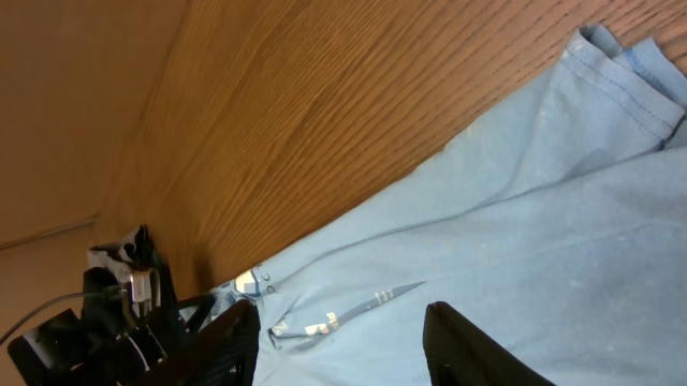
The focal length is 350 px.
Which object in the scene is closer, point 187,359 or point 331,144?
point 187,359

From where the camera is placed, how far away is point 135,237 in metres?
0.721

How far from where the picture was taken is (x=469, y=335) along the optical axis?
0.231ft

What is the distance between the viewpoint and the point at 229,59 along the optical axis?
44.1cm

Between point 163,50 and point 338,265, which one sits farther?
point 163,50

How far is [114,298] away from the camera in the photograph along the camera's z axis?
669mm

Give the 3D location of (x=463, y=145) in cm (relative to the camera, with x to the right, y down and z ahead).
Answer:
(8.8, -3.4, 25.1)

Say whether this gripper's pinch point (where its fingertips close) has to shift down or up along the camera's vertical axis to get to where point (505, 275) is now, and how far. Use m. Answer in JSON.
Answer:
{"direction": "down", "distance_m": 0.027}

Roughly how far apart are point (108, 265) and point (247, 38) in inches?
23.21

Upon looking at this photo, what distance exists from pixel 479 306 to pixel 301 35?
0.987 ft

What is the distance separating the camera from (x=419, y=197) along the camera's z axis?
0.932 ft

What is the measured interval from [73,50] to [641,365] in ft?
2.200

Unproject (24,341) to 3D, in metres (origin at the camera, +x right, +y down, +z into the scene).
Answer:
(-0.367, 0.174, 0.401)

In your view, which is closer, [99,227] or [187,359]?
[187,359]

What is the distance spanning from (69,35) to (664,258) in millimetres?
634

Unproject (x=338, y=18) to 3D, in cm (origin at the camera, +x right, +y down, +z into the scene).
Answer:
(-0.2, -15.9, 31.8)

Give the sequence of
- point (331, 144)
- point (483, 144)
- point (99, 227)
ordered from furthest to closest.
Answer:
point (99, 227) > point (331, 144) > point (483, 144)

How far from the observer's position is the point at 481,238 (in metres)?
0.263

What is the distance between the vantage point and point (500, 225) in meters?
0.252

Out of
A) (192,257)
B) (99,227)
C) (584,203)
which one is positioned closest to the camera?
(584,203)

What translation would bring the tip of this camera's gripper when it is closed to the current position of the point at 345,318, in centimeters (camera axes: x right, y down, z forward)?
(0.5, 10.3, 28.2)

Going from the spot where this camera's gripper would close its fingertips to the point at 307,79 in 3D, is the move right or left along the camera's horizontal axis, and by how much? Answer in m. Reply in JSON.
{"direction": "left", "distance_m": 0.034}

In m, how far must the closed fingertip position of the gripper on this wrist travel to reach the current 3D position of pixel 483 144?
0.192

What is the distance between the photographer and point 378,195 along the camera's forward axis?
0.313 metres

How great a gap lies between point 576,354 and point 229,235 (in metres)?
0.433

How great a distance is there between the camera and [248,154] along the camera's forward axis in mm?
447

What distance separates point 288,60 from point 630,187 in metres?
0.314
